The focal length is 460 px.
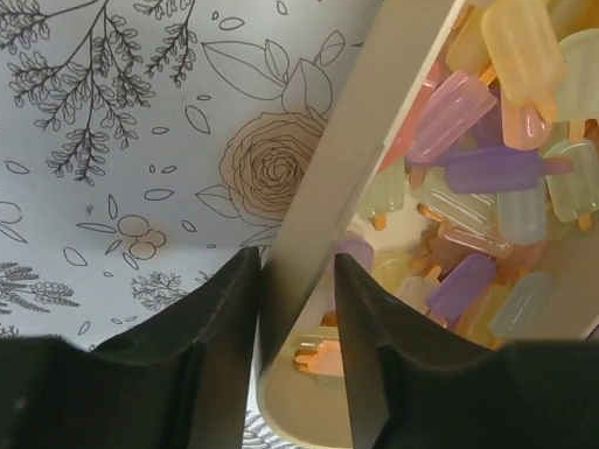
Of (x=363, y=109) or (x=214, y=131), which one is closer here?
(x=363, y=109)

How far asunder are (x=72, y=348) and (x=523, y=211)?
141 mm

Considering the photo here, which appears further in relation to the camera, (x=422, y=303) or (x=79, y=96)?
(x=422, y=303)

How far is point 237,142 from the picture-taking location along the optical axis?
5.47 inches

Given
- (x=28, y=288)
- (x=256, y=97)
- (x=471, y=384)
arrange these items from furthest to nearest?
(x=28, y=288) > (x=256, y=97) > (x=471, y=384)

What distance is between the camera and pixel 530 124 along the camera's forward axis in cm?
12.1

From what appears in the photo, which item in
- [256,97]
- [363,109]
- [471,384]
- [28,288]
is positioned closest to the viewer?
[471,384]

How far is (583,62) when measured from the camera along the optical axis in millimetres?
114

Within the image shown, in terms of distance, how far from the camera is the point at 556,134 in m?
0.13

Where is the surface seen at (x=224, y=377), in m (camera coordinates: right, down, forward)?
(-0.013, 0.027, 0.081)

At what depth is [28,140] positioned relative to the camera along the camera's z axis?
127mm

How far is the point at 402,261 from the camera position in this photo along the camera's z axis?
0.527 feet

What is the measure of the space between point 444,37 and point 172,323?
75 mm

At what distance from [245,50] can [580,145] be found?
0.10m

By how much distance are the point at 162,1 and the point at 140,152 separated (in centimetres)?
4.3

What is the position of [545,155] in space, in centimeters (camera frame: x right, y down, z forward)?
(7.4, -2.1, 13.5)

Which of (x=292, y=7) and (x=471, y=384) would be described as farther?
(x=292, y=7)

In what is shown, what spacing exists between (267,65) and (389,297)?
0.07 meters

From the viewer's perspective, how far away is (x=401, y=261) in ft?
0.53

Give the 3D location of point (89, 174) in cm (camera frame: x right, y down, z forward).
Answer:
(-6.3, -1.5, 13.6)

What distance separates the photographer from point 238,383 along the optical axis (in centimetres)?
9.8

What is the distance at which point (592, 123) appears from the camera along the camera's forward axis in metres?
0.13
